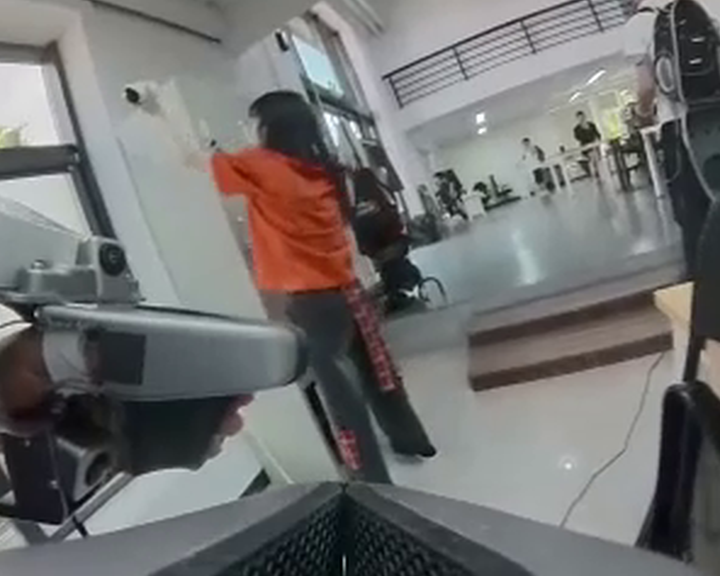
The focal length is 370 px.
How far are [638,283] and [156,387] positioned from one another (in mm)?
2345

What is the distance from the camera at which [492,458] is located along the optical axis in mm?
1350

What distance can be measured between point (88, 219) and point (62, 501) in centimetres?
178.1

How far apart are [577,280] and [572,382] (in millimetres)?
844

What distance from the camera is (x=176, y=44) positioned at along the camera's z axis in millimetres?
1831

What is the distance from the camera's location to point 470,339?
214.1cm

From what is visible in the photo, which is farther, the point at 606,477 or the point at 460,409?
the point at 460,409

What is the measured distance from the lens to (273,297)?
1.36m

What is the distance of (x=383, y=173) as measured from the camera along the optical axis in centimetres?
273.7

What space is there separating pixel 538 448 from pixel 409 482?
532 mm

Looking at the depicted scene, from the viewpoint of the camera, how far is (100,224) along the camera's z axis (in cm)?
147.8

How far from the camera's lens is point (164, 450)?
16.1 centimetres

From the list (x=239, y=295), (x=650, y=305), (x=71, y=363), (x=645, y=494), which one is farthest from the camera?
(x=650, y=305)

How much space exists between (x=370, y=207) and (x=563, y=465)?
1.91m

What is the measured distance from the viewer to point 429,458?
149.0cm

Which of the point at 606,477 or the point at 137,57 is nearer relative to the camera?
the point at 606,477

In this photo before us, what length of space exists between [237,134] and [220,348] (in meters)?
1.58

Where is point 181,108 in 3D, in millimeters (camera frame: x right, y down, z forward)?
(-670, -687, 1229)

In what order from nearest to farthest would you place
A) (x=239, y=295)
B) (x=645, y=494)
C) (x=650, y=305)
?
(x=645, y=494) < (x=239, y=295) < (x=650, y=305)

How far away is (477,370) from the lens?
6.185 feet

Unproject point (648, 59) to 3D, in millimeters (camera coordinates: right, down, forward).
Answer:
(1213, -961, 1186)

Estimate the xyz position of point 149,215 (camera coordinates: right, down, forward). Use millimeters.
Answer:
(-897, -317, 1425)

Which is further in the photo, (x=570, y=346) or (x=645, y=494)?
(x=570, y=346)
